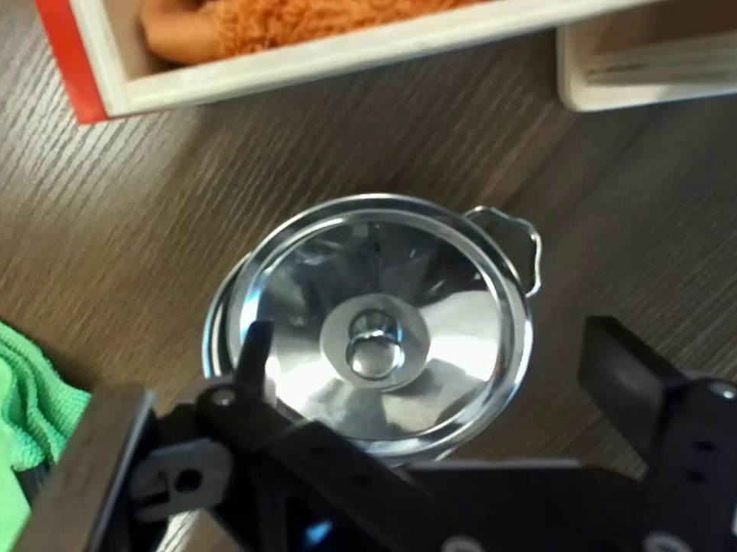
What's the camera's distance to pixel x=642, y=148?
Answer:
20.4 cm
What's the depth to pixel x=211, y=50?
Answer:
12.1 cm
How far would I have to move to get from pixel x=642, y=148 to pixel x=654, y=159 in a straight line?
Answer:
0.6 cm
